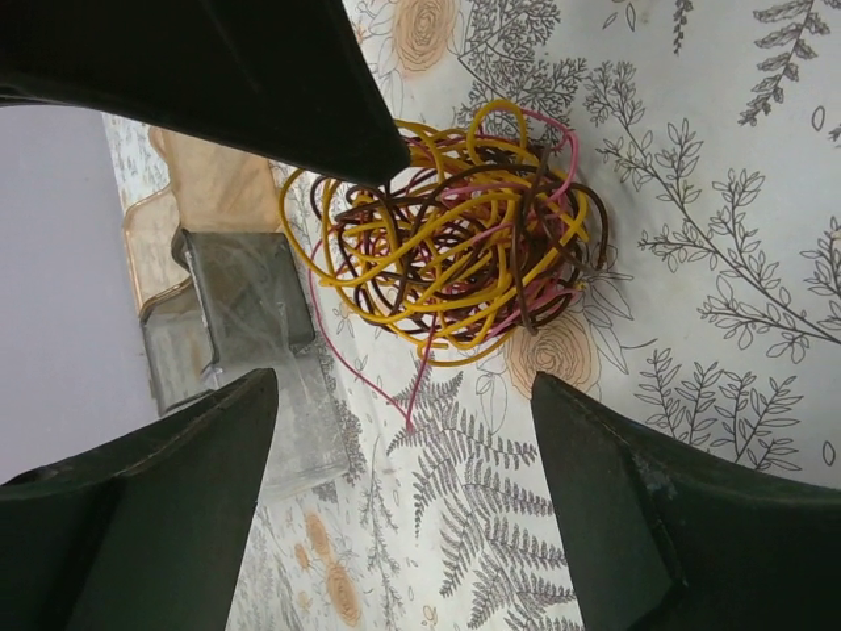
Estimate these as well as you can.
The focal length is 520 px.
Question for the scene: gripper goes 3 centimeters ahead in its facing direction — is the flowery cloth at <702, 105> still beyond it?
Yes.
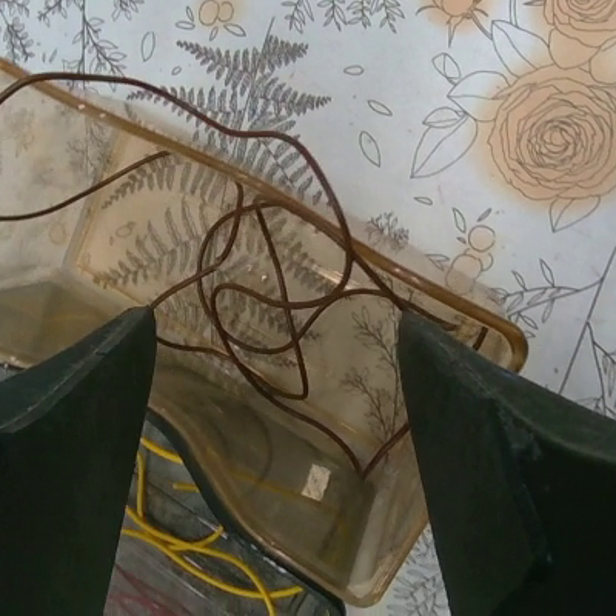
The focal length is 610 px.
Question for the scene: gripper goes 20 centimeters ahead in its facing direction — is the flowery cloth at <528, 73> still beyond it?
No.
